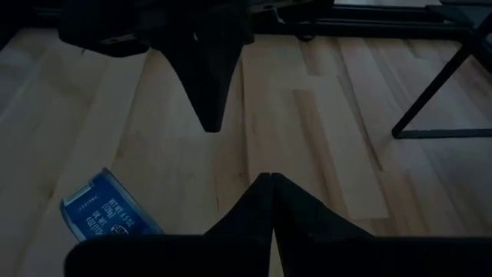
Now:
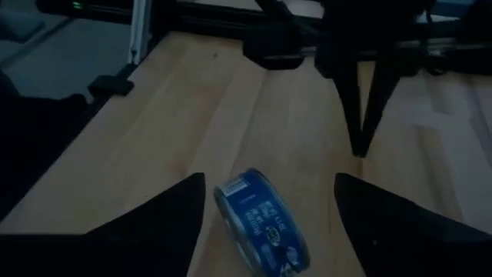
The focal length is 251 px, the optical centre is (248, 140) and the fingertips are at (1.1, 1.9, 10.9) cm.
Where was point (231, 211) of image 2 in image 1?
[68, 222]
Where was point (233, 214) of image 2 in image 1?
[70, 224]
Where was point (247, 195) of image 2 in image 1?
[88, 199]
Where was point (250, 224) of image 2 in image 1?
[92, 229]
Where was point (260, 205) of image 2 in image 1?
[103, 205]
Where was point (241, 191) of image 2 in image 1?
[83, 195]
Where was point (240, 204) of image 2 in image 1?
[80, 210]
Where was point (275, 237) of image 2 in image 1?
[123, 234]
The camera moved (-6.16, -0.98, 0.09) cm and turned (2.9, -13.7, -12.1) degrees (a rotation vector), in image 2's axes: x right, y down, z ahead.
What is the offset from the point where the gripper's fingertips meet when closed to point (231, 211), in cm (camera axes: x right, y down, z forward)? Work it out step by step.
Match in image 1: (68, 222)
Lens distortion: small
Without the rotation = (68, 222) rotated by (-2.9, 13.7, 12.1) degrees = (133, 195)
Shift in x = 133 − 231 = -98 px
Pixels from centre = 133 − 248 = -115 px
Depth = (focal length × move right − pixels from centre × move ahead) ÷ shift = (251 × (-6.16) − (-115) × 0.09) ÷ (-98) = (-1546.16 − (-10.35)) ÷ (-98) = -1535.81 ÷ (-98) = 15.7 cm
Right of the camera = (x − centre x) × depth ÷ focal length = (231 − 248) × 15.7 ÷ 251 = -1.1 cm
Down from the camera = (y − centre y) × depth ÷ focal length = (211 − 140) × 15.7 ÷ 251 = 4.4 cm
Offset = (right, down, depth) − fingertips = (-1.1, 4.4, 15.7) − (1.1, 1.9, 10.9) = (-2.2, 2.5, 4.8) cm
Between the fingers? no
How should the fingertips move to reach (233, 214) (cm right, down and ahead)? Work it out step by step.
Match in image 1: (70, 224)
Lens distortion: small
Without the rotation = (70, 224) rotated by (-2.9, 13.7, 12.1) degrees = (134, 197)
Shift in x = 134 − 233 = -99 px
Pixels from centre = 134 − 248 = -114 px
Depth = (focal length × move right − pixels from centre × move ahead) ÷ shift = (251 × (-6.16) − (-114) × 0.09) ÷ (-99) = (-1546.16 − (-10.26)) ÷ (-99) = -1535.9 ÷ (-99) = 15.5 cm
Right of the camera = (x − centre x) × depth ÷ focal length = (233 − 248) × 15.5 ÷ 251 = -0.9 cm
Down from the camera = (y − centre y) × depth ÷ focal length = (214 − 140) × 15.5 ÷ 251 = 4.6 cm
Offset = (right, down, depth) − fingertips = (-0.9, 4.6, 15.5) − (1.1, 1.9, 10.9) = (-2.0, 2.7, 4.6) cm
Between the fingers? no
